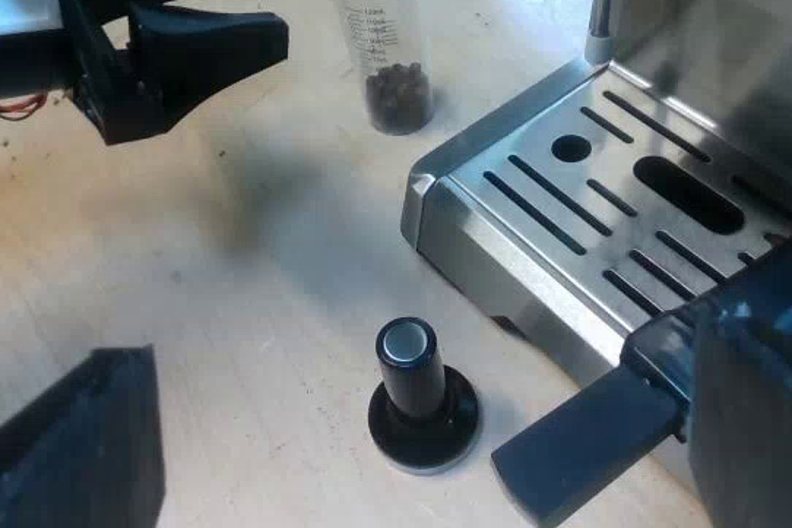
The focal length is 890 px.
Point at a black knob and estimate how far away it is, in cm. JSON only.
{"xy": [424, 404], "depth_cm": 37.6}
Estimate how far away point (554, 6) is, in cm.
59.1
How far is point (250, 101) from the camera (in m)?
0.57
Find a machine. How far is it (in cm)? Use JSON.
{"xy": [642, 180], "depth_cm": 41.3}
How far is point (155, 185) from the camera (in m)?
0.53
